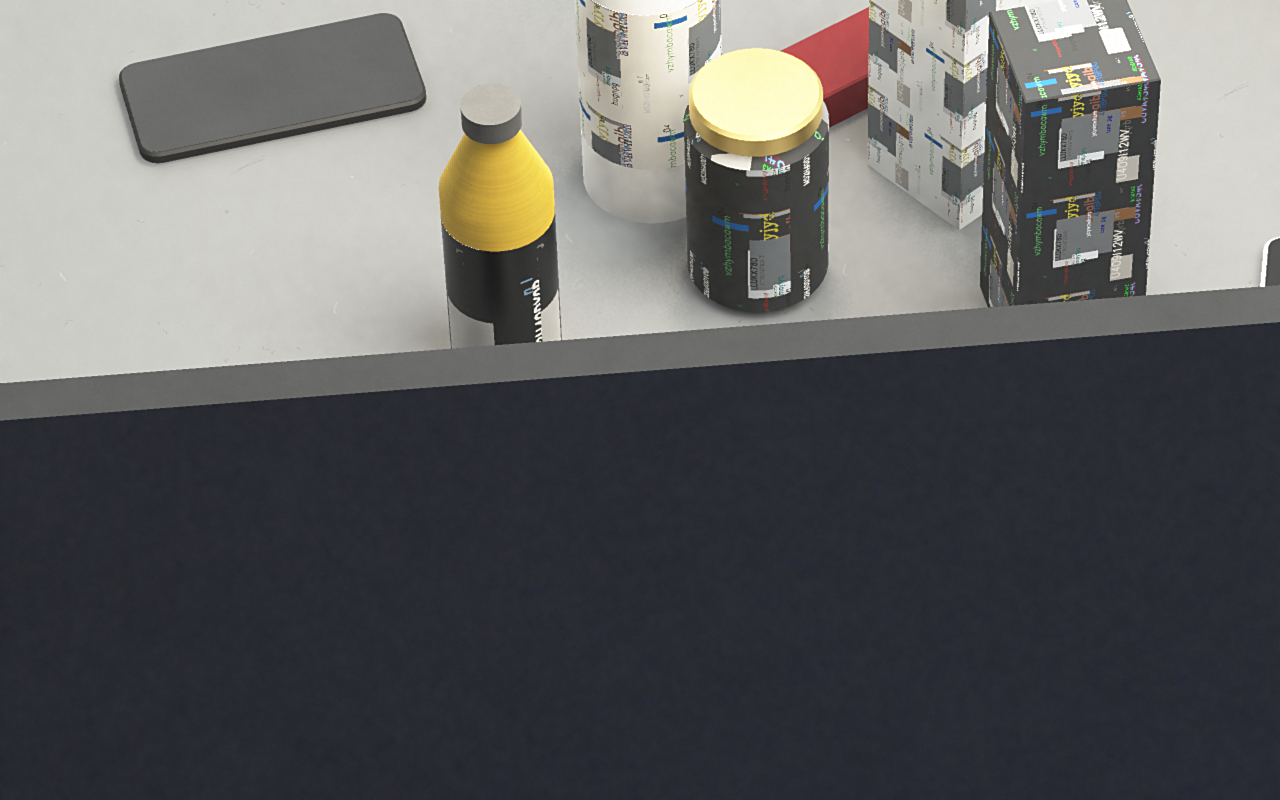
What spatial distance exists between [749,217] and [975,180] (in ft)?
0.48

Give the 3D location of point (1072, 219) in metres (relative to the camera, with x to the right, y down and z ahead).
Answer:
(0.217, -0.091, 2.468)

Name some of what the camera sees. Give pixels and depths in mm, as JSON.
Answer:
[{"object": "box", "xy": [1067, 154], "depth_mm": 2433}, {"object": "bottle", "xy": [498, 229], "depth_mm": 2450}]

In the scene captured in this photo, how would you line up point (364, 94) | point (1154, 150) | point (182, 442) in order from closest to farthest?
point (182, 442), point (1154, 150), point (364, 94)

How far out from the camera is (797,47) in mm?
2681

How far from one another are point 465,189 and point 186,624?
0.50 meters

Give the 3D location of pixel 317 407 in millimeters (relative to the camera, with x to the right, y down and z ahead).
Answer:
(-125, 3, 1911)

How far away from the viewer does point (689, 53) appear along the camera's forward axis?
100.27 inches

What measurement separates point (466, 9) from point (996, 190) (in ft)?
1.27

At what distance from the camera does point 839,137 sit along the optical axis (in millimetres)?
2670

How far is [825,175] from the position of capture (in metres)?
2.54

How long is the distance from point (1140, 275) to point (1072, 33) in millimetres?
146

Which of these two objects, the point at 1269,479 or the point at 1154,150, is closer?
the point at 1269,479

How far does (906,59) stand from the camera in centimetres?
256.9

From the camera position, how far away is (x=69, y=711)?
6.664ft

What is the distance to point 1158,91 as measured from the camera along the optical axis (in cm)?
241.5

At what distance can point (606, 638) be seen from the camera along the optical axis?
202.5 centimetres
